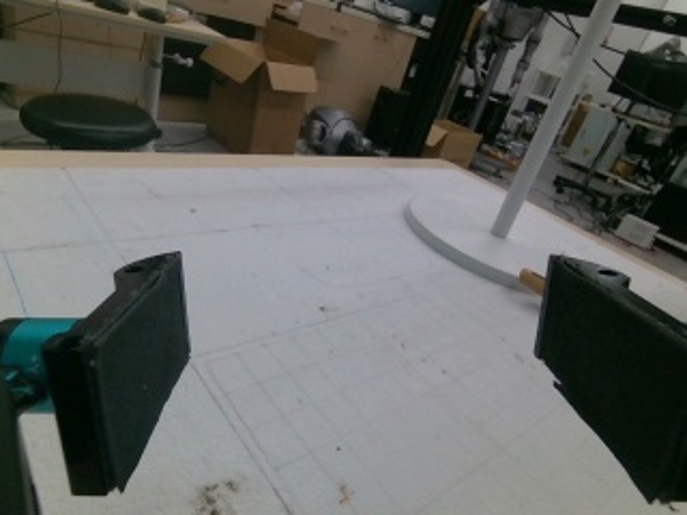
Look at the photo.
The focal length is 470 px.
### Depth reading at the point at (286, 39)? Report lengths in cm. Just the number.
254.5

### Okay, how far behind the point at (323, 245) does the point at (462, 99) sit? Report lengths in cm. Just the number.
323.0

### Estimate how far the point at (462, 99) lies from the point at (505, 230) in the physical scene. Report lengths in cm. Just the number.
342.0

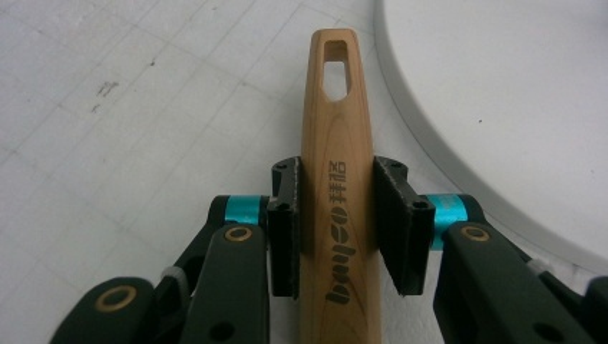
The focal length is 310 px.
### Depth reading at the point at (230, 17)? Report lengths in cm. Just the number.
13.8

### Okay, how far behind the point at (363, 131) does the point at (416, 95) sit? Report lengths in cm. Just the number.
2.4

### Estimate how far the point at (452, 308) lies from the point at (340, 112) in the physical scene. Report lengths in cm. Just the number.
5.6

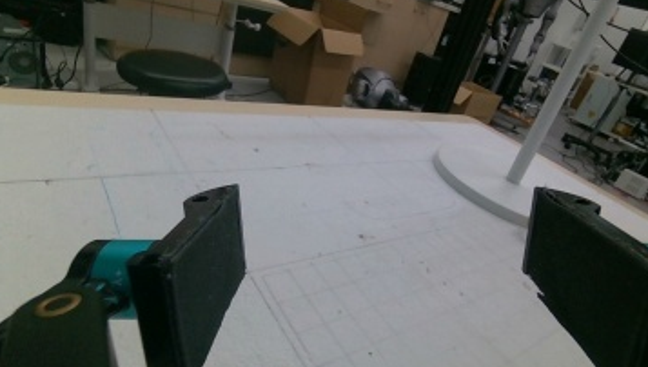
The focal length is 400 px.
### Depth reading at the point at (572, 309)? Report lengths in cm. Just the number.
8.1

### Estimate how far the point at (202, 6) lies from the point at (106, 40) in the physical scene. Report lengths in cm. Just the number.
52.4

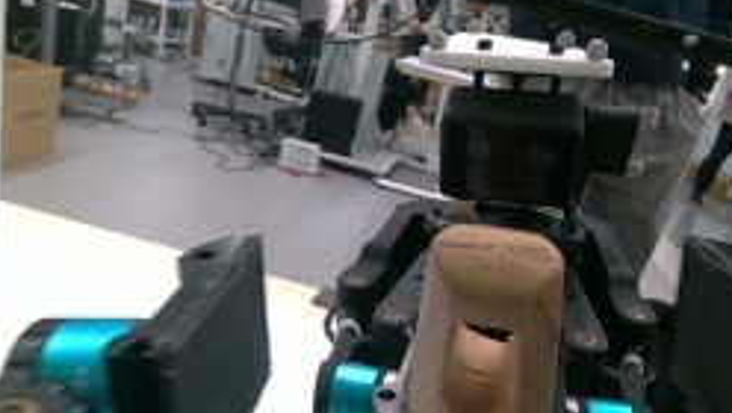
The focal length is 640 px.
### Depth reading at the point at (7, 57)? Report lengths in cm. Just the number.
262.8

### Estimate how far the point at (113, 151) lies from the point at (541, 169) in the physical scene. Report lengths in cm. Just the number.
305.0

